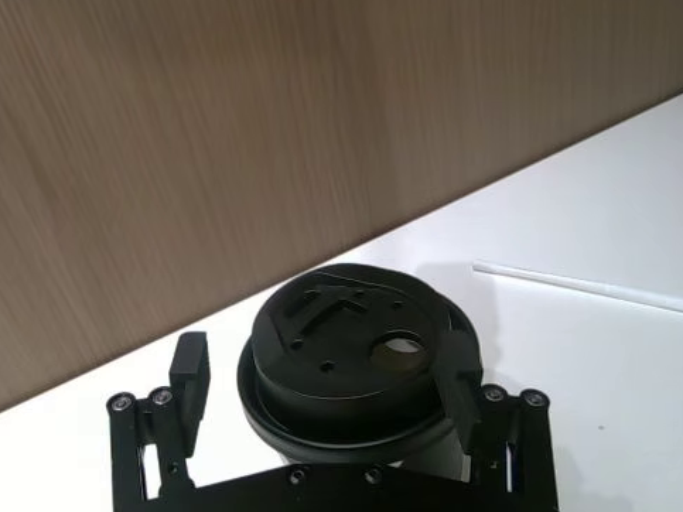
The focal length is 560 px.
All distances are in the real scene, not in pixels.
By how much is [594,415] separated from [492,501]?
7.40 inches

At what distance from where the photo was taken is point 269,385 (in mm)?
188

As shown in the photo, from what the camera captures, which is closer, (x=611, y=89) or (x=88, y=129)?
(x=88, y=129)

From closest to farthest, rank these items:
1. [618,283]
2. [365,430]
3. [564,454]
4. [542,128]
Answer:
[365,430] < [564,454] < [618,283] < [542,128]

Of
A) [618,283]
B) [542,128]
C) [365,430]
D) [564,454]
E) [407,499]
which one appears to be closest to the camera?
[407,499]

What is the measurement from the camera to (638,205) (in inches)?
18.24

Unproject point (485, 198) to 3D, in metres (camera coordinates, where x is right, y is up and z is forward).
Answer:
(0.129, 0.052, 0.509)

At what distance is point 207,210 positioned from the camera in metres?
0.365

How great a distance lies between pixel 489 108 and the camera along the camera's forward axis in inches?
19.34

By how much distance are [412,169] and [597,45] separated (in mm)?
236

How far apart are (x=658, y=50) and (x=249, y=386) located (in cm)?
59.6

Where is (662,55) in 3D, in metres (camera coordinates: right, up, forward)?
(0.342, 0.214, 0.600)

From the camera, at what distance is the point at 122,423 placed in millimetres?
155

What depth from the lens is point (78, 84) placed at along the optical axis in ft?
0.981

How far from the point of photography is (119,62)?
30.6 centimetres

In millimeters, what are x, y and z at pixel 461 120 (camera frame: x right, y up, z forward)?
(102, 116, 478)

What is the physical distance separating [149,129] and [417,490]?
10.66 inches

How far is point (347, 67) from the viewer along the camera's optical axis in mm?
391

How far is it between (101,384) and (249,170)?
6.70 inches

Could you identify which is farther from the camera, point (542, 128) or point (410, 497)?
point (542, 128)

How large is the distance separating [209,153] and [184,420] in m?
0.226

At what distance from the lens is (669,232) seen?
0.425 metres

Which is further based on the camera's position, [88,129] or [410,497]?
[88,129]
